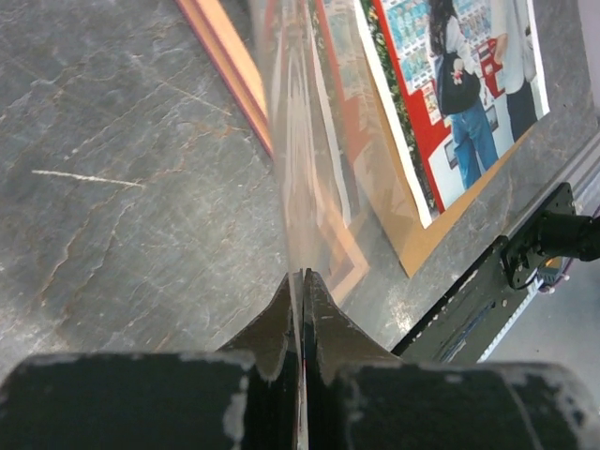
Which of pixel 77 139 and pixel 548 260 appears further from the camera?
pixel 548 260

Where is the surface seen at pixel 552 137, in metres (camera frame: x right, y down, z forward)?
(0.385, -0.134, 0.606)

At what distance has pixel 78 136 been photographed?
275mm

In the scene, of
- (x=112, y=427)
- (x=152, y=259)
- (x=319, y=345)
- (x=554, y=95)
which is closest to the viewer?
(x=112, y=427)

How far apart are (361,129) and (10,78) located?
0.901 feet

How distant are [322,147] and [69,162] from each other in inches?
7.91

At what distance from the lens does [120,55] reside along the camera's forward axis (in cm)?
28.4

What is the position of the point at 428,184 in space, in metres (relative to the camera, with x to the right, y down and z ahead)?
(0.145, -0.046, 0.455)

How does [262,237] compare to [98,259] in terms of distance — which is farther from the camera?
[262,237]

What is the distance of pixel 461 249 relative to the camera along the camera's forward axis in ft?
1.68

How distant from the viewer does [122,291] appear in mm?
299

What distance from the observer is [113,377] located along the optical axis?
0.107ft

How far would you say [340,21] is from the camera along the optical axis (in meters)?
0.36

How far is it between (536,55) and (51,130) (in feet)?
1.91

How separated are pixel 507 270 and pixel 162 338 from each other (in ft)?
1.53

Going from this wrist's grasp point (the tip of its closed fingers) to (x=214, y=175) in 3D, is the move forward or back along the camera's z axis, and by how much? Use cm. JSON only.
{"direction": "forward", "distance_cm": 17.9}

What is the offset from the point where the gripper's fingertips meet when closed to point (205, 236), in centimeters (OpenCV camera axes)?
(-7.7, -0.9, 18.0)

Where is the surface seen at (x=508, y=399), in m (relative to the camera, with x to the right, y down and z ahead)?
(0.016, 0.014, 0.031)

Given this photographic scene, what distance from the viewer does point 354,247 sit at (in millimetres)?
409

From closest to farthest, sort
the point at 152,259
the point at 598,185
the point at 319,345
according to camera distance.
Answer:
the point at 319,345 → the point at 152,259 → the point at 598,185

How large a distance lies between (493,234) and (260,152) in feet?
1.20

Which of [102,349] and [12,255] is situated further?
[102,349]

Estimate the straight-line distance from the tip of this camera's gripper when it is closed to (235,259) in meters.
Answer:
0.20

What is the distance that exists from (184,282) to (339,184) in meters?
0.17

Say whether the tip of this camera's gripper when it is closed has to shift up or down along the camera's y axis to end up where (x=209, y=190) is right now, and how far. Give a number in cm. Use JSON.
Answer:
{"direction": "up", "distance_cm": 4.6}

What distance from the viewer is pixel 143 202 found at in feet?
0.99

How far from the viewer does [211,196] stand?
328 mm
